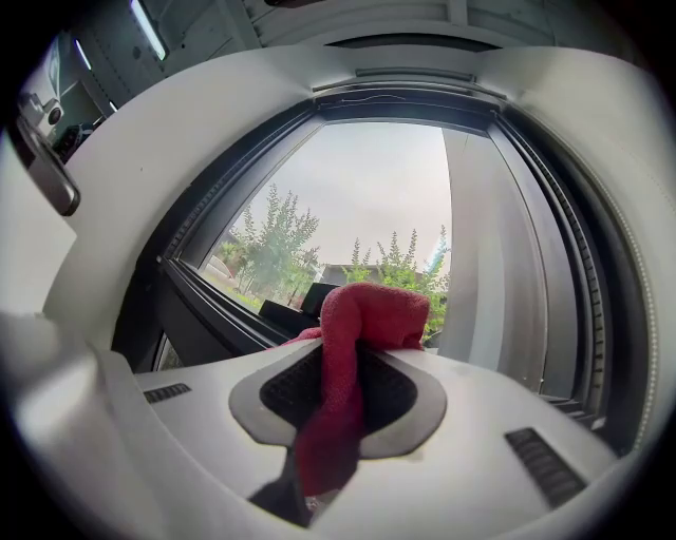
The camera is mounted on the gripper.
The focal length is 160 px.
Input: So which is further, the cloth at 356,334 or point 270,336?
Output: point 270,336
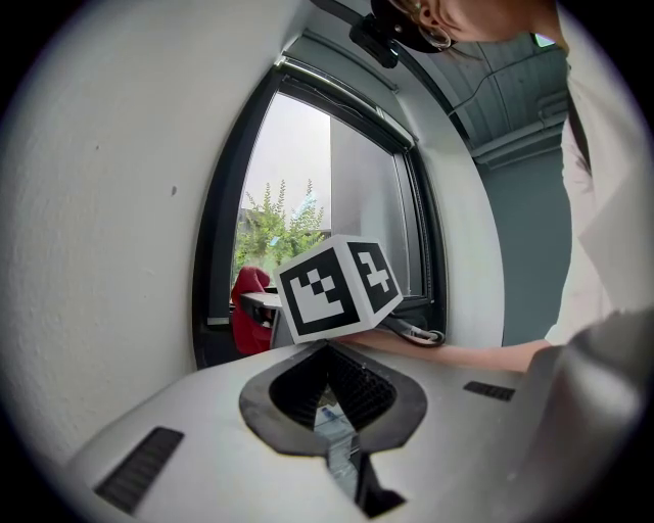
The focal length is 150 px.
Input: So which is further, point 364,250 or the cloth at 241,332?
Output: cloth at 241,332
